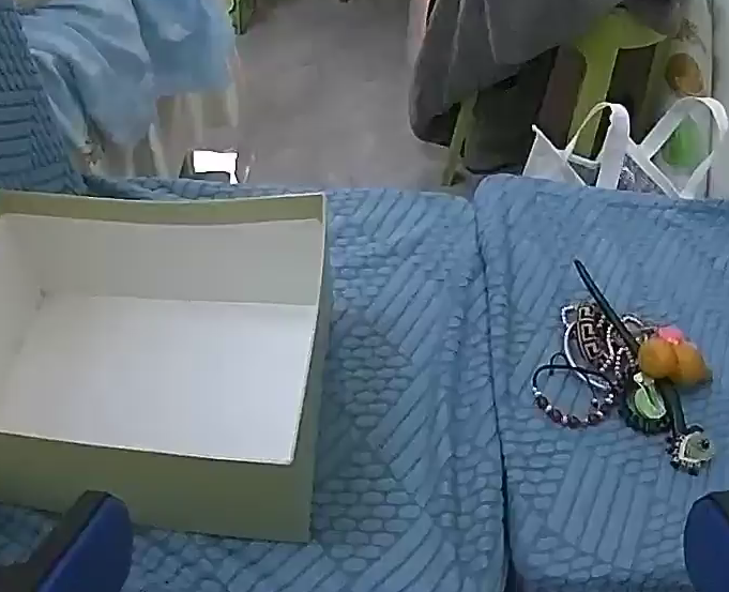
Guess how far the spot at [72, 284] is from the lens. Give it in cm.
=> 47 cm.
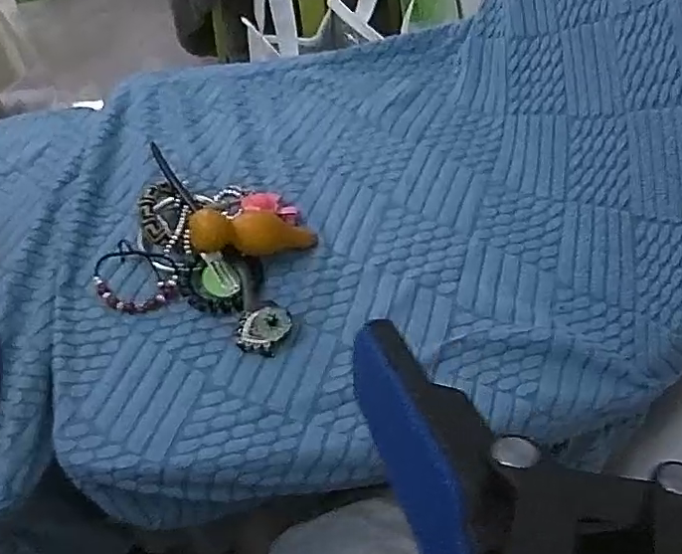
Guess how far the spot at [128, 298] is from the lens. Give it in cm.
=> 38 cm.
